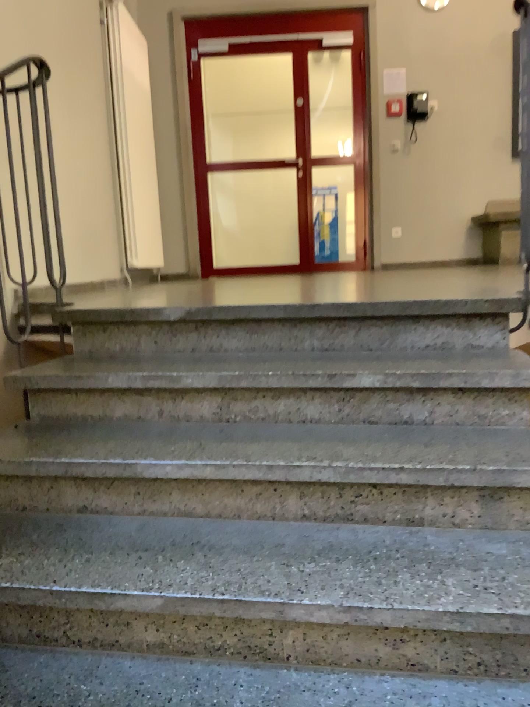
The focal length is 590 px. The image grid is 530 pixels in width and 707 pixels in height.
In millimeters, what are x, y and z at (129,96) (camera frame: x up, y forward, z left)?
(1907, 4531, 1027)

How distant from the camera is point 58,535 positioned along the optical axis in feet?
4.77

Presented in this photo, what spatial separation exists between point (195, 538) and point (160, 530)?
0.34 ft

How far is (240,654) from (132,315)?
131cm

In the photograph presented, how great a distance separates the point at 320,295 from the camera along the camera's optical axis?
8.52 feet

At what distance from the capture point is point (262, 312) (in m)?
2.13

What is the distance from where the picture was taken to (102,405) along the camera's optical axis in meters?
1.92

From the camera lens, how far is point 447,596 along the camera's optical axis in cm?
114

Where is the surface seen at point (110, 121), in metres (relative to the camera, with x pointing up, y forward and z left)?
(1.65, 4.36, 1.13)

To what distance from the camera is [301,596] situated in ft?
3.86

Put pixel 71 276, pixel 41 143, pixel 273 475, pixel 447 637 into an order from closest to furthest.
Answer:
1. pixel 447 637
2. pixel 273 475
3. pixel 41 143
4. pixel 71 276

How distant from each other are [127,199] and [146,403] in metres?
3.04

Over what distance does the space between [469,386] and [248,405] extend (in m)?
0.64

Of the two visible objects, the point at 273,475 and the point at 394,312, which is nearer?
the point at 273,475

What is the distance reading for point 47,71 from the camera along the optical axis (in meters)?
2.24

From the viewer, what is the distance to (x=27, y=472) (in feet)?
5.35

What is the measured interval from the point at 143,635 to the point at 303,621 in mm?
359

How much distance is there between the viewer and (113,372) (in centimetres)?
186

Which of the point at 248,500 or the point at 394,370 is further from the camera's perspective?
the point at 394,370

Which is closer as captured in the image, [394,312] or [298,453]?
[298,453]

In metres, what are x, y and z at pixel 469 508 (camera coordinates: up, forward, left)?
(-0.38, 1.39, -0.48)

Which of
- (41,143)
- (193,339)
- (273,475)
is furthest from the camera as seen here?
(41,143)

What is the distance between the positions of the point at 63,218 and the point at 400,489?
274cm
